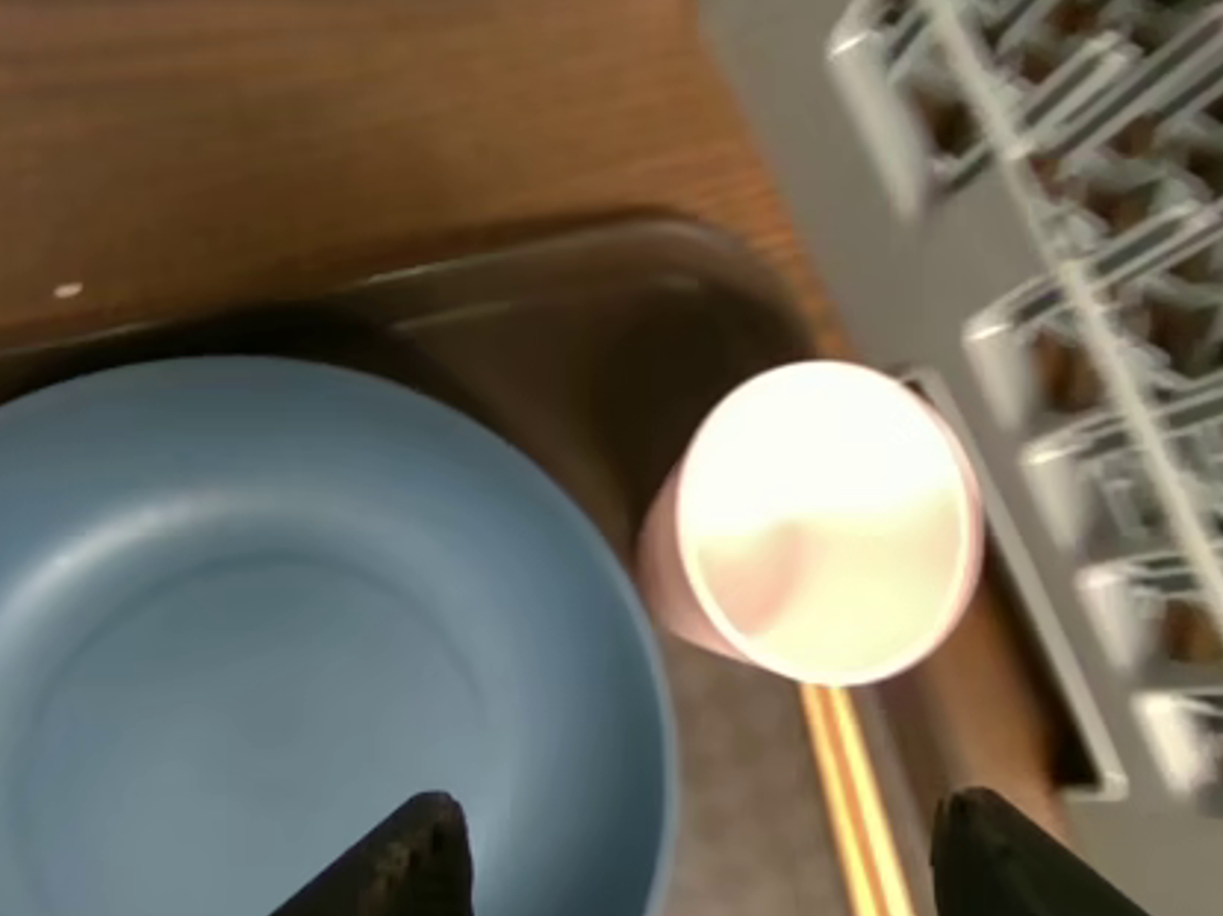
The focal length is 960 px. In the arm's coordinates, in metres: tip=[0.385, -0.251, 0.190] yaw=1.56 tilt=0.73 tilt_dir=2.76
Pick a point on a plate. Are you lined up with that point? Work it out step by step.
Plate: pixel (216, 608)
Going straight down, the gripper lands at: (494, 752)
Offset right in the image ≈ -0.075 m
Offset up in the image ≈ 0.038 m
Image right, in the arm's axes = (cos(yaw), sin(yaw)) = (cos(1.56), sin(1.56)) = (0.011, 1.000)
Image up, in the arm's axes = (-sin(yaw), cos(yaw)) = (-1.000, 0.011)
Move = offset right × image right + offset up × image up = -0.075 × (0.011, 1.000) + 0.038 × (-1.000, 0.011) = (-0.039, -0.075) m
Target = tip + move = (0.385, -0.251) + (-0.039, -0.075) = (0.346, -0.326) m
Length of the move = √((-0.039)² + (-0.075)²) = 0.085 m
Lined up (within 0.02 m)? 0.085 ≥ 0.02, so no
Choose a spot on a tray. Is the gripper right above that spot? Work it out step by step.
Tray: pixel (584, 334)
Going straight down, the gripper lands at: (494, 752)
Offset right in the image ≈ 0.022 m
Offset up in the image ≈ 0.129 m
Image right, in the arm's axes = (cos(yaw), sin(yaw)) = (cos(1.56), sin(1.56)) = (0.011, 1.000)
Image up, in the arm's axes = (-sin(yaw), cos(yaw)) = (-1.000, 0.011)
Move = offset right × image right + offset up × image up = 0.022 × (0.011, 1.000) + 0.129 × (-1.000, 0.011) = (-0.129, 0.023) m
Target = tip + move = (0.385, -0.251) + (-0.129, 0.023) = (0.256, -0.228) m
Length of the move = √((-0.129)² + 0.023²) = 0.131 m
Lined up (within 0.02 m)? 0.131 ≥ 0.02, so no
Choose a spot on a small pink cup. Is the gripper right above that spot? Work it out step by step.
Small pink cup: pixel (811, 540)
Going straight down, the gripper lands at: (494, 752)
Offset right in the image ≈ 0.083 m
Offset up in the image ≈ 0.061 m
Image right, in the arm's axes = (cos(yaw), sin(yaw)) = (cos(1.56), sin(1.56)) = (0.011, 1.000)
Image up, in the arm's axes = (-sin(yaw), cos(yaw)) = (-1.000, 0.011)
Move = offset right × image right + offset up × image up = 0.083 × (0.011, 1.000) + 0.061 × (-1.000, 0.011) = (-0.060, 0.084) m
Target = tip + move = (0.385, -0.251) + (-0.060, 0.084) = (0.325, -0.167) m
Length of the move = √((-0.060)² + 0.084²) = 0.103 m
Lined up (within 0.02 m)? 0.103 ≥ 0.02, so no
